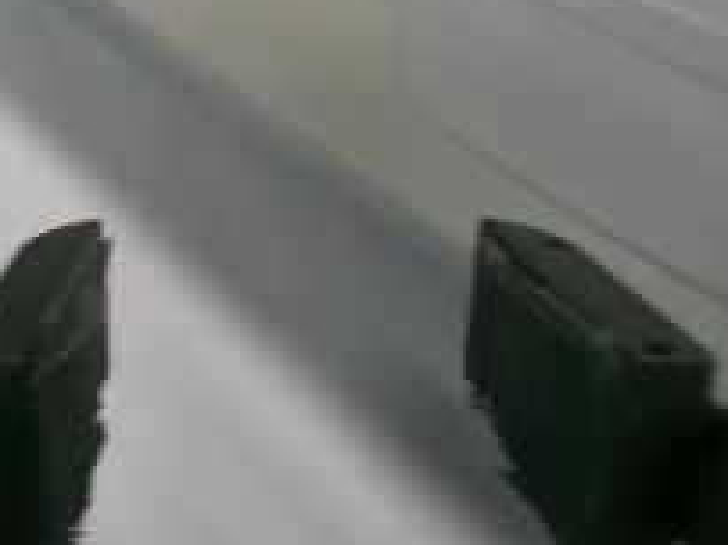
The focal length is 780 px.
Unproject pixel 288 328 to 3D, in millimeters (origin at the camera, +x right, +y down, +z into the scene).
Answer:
(-18, 13, 184)

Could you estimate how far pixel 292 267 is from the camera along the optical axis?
0.634 ft

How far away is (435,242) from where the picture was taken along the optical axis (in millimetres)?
186

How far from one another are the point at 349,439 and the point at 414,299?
0.126 ft

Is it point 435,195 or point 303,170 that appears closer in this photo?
point 435,195

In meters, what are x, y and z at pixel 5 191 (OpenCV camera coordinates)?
(-0.097, -0.022, 0.199)

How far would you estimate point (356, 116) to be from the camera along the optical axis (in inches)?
7.87

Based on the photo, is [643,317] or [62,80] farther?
[62,80]

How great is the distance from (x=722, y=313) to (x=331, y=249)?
0.278 feet

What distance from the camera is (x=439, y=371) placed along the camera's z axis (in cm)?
18.2

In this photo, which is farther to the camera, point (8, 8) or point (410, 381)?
point (8, 8)

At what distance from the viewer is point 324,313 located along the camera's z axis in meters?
0.19

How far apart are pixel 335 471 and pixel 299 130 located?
8.4cm

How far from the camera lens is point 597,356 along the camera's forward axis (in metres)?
0.08

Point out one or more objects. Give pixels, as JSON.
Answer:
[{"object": "tub", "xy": [704, 37]}]

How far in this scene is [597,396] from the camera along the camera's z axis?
0.08 meters

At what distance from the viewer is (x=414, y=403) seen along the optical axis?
17.7cm

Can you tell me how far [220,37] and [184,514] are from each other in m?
0.13
